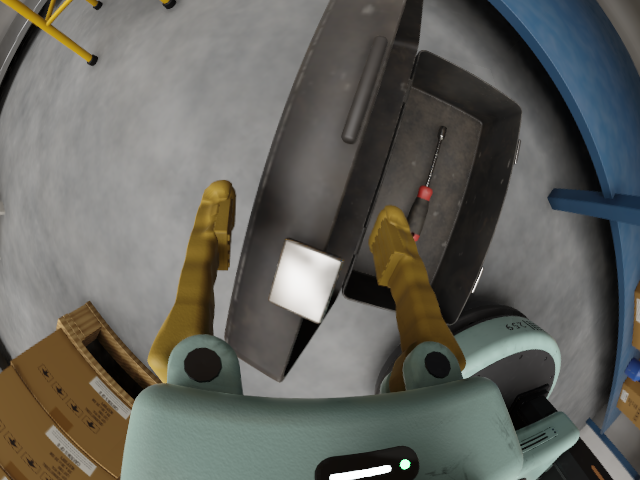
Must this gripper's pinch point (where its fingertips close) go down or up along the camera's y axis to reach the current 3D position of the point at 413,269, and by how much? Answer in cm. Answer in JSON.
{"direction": "down", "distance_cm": 2.5}

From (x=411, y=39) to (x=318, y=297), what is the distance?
370 millimetres

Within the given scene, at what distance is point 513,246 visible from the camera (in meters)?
0.46

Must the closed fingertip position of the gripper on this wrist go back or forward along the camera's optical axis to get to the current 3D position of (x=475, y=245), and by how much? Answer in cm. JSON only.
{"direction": "forward", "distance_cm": 23.6}

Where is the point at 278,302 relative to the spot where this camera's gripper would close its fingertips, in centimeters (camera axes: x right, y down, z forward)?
(-1.6, 4.8, 0.3)

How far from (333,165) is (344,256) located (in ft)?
0.73

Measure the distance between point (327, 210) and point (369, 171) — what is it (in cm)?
21.1

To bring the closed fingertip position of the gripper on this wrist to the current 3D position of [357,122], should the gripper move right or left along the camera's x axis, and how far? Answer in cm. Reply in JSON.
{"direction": "right", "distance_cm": 2.6}

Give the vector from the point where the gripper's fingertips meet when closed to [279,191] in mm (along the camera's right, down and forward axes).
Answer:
(-16, -14, 3)

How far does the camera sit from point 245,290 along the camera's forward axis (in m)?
0.15

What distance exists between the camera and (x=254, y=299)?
0.15 metres

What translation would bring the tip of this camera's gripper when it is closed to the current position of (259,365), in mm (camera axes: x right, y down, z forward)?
(-35, 99, 21)

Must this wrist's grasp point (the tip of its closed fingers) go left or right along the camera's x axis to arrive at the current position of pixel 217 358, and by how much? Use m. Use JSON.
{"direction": "left", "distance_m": 0.017}

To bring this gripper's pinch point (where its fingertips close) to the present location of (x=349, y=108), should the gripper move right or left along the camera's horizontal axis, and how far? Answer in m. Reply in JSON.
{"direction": "right", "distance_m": 0.023}

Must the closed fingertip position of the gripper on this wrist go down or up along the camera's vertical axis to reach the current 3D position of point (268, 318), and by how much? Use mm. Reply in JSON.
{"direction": "down", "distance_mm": 61}

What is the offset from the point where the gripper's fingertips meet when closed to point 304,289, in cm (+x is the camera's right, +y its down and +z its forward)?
(-0.1, 3.9, -0.2)

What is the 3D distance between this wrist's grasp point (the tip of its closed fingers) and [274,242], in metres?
0.03

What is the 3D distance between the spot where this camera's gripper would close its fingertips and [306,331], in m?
0.14

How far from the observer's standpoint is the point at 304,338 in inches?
8.83

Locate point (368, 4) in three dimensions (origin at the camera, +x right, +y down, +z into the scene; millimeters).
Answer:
(31, -150, 109)
